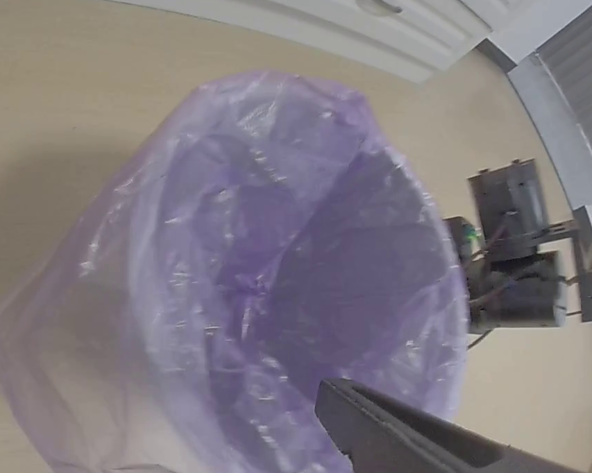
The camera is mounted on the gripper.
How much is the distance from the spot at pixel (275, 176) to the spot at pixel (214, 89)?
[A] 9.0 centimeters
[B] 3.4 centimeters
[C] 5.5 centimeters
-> A
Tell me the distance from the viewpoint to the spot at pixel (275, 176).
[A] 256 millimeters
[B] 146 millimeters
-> A
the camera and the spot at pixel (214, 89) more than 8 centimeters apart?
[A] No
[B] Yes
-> B
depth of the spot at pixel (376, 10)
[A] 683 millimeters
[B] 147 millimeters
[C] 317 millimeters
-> A
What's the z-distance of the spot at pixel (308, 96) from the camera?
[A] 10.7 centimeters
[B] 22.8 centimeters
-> B
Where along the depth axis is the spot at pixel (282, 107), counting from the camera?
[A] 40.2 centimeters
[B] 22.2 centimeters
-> B
